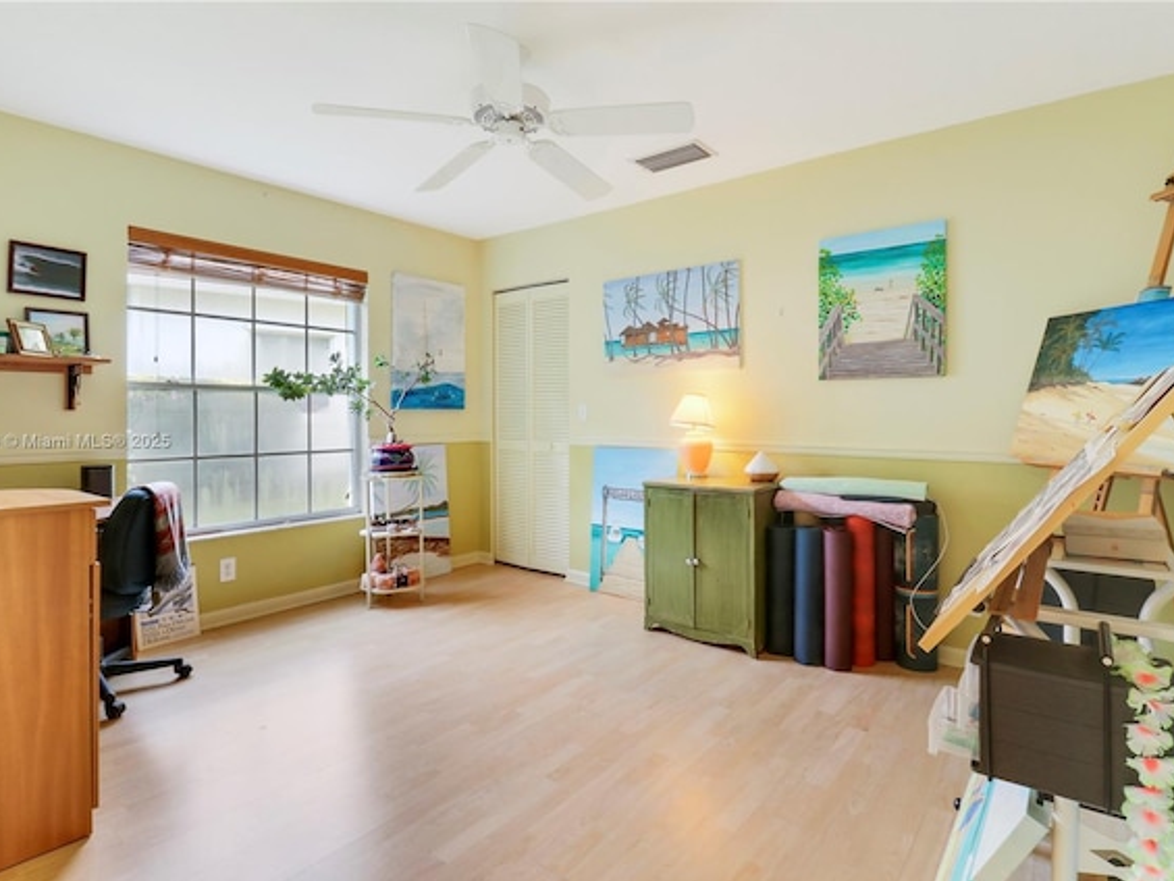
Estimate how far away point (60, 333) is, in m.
3.102
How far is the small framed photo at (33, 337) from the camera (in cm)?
289.1
